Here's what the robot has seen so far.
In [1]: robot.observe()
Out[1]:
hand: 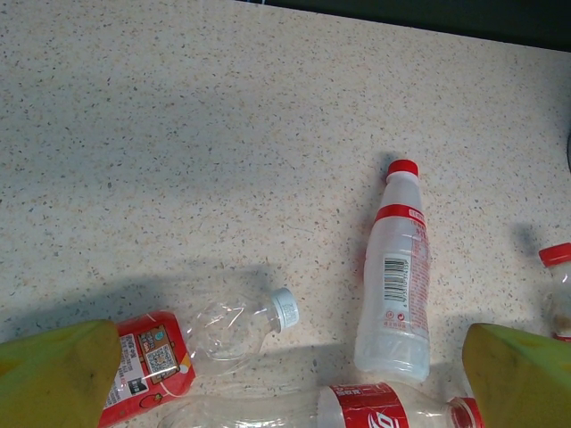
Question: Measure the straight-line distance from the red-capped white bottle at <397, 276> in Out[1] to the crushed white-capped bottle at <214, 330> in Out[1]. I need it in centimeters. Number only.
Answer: 15.2

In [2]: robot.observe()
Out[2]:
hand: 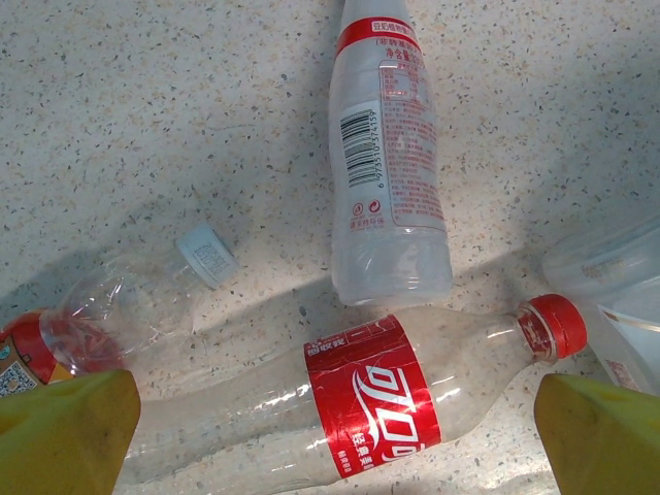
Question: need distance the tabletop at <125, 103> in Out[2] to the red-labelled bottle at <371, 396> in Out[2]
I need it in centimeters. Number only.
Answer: 22.0

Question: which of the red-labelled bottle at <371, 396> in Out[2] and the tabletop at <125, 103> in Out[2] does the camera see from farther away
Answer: tabletop

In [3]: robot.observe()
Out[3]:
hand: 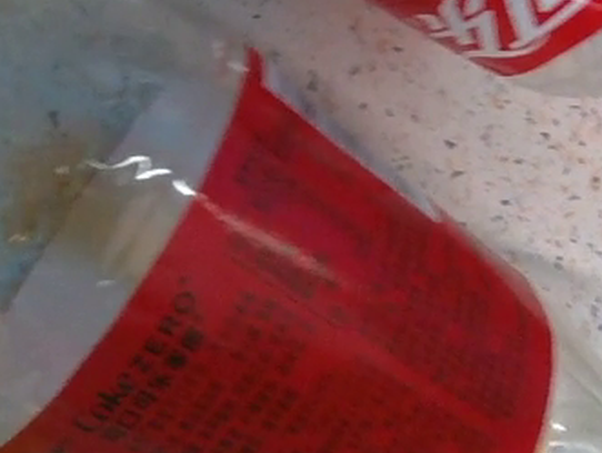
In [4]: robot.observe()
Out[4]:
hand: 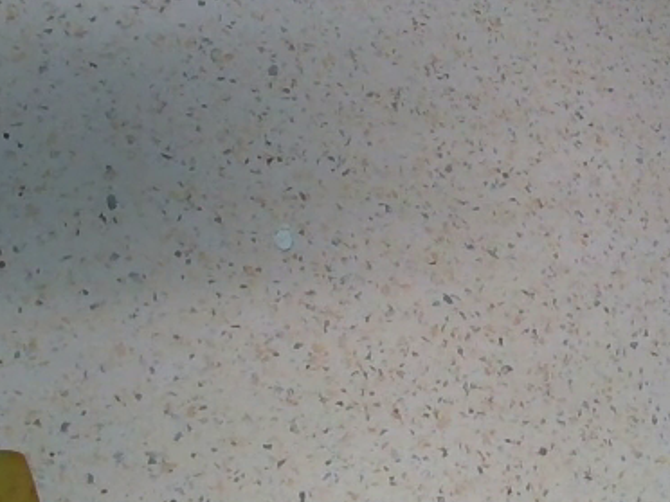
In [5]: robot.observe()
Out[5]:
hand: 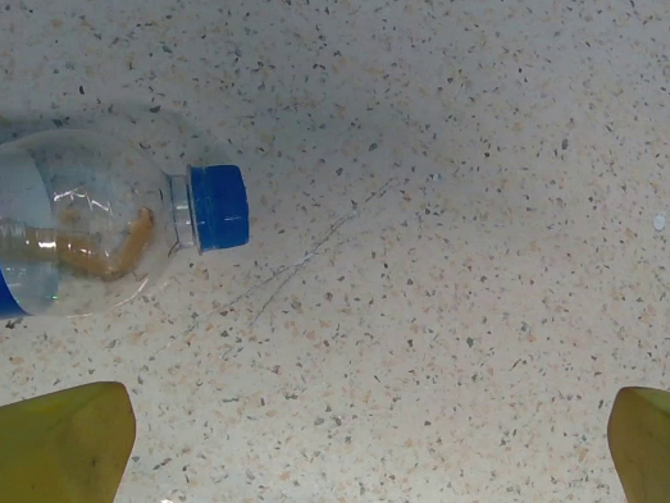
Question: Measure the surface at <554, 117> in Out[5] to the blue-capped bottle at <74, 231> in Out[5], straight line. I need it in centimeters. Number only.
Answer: 20.7

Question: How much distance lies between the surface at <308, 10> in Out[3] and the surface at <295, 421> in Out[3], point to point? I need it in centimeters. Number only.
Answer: 9.8

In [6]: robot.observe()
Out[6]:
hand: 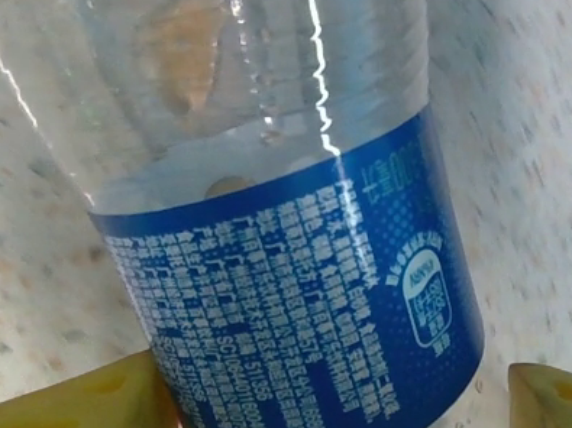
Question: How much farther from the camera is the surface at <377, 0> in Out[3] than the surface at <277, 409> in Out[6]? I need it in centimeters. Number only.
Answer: 4.9

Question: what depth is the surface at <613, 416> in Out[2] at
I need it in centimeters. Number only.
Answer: 6.8

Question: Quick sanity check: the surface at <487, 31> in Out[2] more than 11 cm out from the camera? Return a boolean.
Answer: true

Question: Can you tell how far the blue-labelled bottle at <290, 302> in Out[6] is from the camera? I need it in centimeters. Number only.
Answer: 7.7

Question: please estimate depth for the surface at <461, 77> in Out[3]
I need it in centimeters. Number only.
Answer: 17.2

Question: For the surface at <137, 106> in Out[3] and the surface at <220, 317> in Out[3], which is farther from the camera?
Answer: surface at <137, 106> in Out[3]

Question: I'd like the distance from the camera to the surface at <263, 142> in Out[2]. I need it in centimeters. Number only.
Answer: 23.9

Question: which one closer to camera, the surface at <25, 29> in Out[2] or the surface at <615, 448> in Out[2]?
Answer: surface at <615, 448> in Out[2]

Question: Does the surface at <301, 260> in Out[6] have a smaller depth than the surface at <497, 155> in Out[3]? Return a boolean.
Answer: true

